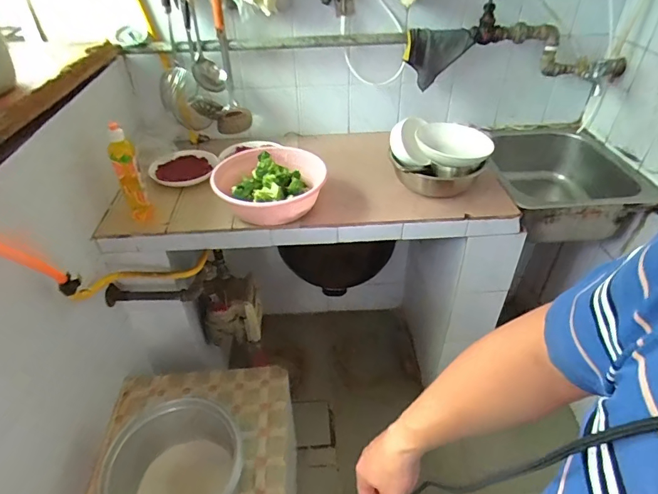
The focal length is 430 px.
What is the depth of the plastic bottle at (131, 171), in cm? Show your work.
Opposite edges: (109, 122), (147, 219)
Physical span ≈ 21.7 cm
Apparent span = √((147 − 109)² + (219 − 122)²) = 104 px
Depth = focal length × physical span ÷ apparent span = 430 × 21.7 ÷ 104 = 89.7 cm
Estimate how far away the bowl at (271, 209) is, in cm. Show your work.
Opposite edges: (210, 182), (325, 182)
Physical span ≈ 26.2 cm
Apparent span = 325 − 210 = 115 px
Depth = focal length × physical span ÷ apparent span = 430 × 26.2 ÷ 115 = 98.0 cm
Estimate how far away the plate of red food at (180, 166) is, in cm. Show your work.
Opposite edges: (148, 174), (218, 162)
Physical span ≈ 18.0 cm
Apparent span = √((218 − 148)² + (174 − 162)²) = 71 px
Depth = focal length × physical span ÷ apparent span = 430 × 18.0 ÷ 71 = 109.0 cm
